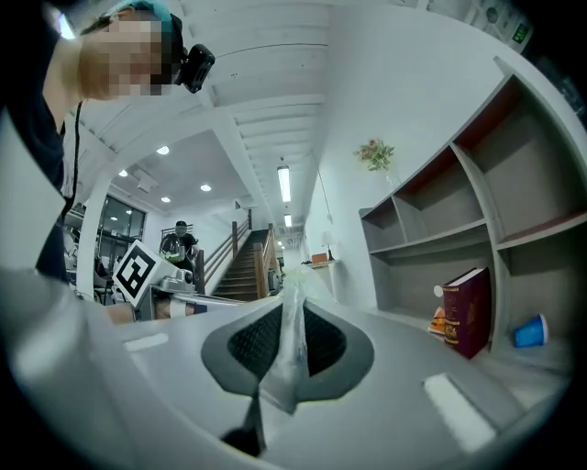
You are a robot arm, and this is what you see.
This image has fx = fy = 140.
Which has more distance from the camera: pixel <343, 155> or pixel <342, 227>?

Pixel <342, 227>

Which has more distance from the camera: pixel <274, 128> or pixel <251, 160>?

Pixel <251, 160>

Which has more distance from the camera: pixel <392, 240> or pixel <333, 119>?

Pixel <333, 119>

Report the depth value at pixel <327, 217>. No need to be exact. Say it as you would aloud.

One hundred eighty-seven centimetres

